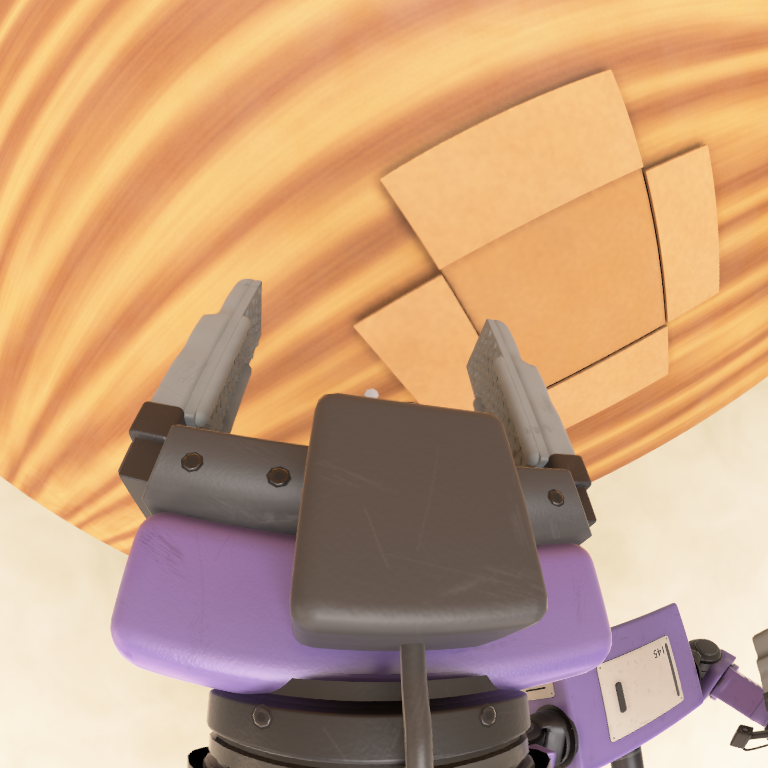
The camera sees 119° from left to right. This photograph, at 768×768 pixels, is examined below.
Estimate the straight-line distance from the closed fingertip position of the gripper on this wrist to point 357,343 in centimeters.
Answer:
7.6

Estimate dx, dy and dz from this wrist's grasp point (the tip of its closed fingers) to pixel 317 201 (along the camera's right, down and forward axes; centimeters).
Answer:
(-2.8, -6.7, 1.3)

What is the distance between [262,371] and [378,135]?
16.4 centimetres

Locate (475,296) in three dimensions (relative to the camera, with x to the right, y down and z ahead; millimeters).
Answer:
(54, -51, 208)

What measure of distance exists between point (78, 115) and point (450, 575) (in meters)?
0.251

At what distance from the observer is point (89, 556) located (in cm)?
109.2

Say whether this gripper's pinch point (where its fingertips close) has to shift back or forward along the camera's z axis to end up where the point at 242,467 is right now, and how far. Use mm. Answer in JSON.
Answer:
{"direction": "back", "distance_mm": 89}

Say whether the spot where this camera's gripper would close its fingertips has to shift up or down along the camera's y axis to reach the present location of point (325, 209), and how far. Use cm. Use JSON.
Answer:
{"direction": "up", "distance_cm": 6.4}

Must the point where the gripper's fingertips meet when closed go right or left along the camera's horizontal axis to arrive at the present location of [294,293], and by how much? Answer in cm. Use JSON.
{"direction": "left", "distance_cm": 4.6}

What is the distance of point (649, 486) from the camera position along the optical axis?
1.432m

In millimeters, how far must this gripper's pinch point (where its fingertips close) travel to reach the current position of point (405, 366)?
85

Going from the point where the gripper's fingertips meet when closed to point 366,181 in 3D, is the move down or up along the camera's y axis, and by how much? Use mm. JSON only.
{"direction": "up", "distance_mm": 75}

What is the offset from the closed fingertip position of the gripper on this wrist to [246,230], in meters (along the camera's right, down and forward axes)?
(-0.068, -0.056, 0.020)

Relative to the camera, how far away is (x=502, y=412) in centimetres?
12.8

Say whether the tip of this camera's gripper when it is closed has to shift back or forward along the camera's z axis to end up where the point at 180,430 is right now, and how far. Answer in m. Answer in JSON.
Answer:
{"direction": "back", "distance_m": 0.087}

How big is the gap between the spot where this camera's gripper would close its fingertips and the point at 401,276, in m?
0.059

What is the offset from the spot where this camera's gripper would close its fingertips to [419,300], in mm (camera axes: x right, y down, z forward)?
(25, -22, 49)

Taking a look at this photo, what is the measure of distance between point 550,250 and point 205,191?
7.54 inches

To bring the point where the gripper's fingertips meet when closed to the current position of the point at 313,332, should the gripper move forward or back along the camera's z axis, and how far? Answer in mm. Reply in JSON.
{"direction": "forward", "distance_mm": 67}

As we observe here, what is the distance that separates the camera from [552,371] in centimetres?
25.1
